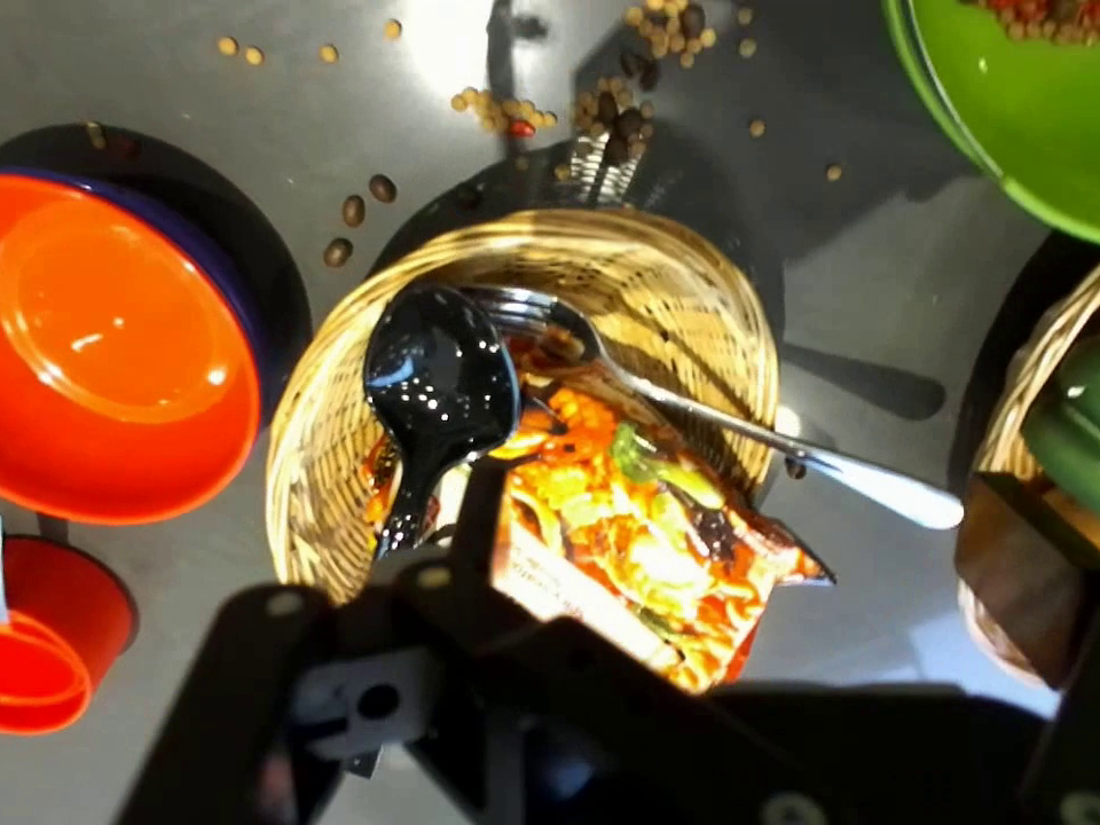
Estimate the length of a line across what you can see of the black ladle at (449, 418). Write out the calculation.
True size ≈ 4.9 cm
Opposite edges: (380, 423), (520, 413)
Size in the image = √((520 − 380)² + (423 − 413)²) = 140 px
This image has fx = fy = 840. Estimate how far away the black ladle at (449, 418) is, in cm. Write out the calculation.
Depth = focal length × true size ÷ size in the image = 840 × 4.9 ÷ 140 = 29.4 cm
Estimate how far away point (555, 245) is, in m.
0.274
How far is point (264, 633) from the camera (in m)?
0.101
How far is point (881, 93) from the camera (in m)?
0.295
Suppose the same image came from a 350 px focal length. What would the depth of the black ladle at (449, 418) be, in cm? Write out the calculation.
Depth = focal length × true size ÷ size in the image = 350 × 4.9 ÷ 140 = 12.3 cm
